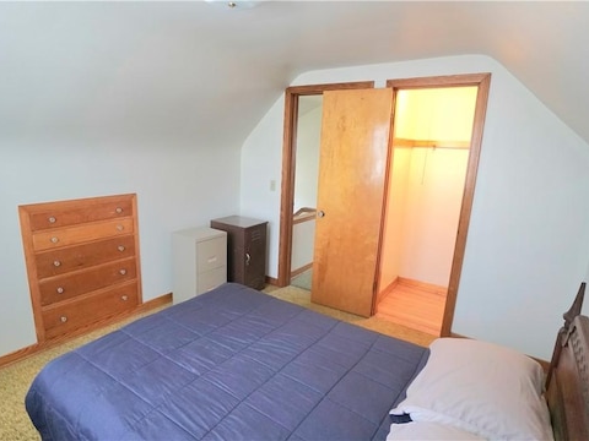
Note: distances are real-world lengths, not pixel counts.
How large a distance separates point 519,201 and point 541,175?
0.20 m

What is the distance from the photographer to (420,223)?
399 cm

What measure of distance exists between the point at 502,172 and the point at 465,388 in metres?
1.81

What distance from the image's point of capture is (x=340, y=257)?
3.27m

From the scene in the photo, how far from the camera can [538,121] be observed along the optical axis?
7.73ft

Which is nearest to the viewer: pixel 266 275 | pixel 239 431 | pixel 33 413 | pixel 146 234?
pixel 239 431

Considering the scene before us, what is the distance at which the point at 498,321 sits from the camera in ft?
8.84

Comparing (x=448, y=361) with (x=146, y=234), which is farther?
(x=146, y=234)

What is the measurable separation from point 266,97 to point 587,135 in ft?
7.69

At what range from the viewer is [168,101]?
8.34 feet

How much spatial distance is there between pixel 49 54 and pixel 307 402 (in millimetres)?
2048

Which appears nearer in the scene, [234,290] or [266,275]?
[234,290]

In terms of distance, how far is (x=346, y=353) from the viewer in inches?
65.5

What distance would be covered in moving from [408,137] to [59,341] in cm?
349

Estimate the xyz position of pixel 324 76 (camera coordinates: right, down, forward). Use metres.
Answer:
(0.26, -1.27, 3.09)

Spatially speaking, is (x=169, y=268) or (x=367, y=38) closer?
(x=367, y=38)

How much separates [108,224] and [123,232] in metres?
0.15

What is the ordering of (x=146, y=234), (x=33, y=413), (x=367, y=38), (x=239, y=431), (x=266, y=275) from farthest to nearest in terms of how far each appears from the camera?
1. (x=266, y=275)
2. (x=146, y=234)
3. (x=367, y=38)
4. (x=33, y=413)
5. (x=239, y=431)

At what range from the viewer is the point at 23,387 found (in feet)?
6.68

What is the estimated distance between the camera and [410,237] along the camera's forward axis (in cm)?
407

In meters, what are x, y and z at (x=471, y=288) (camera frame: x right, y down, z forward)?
(1.34, 0.52, 2.75)

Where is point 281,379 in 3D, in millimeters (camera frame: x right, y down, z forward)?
(-58, 665, 1456)

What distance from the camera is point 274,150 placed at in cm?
356
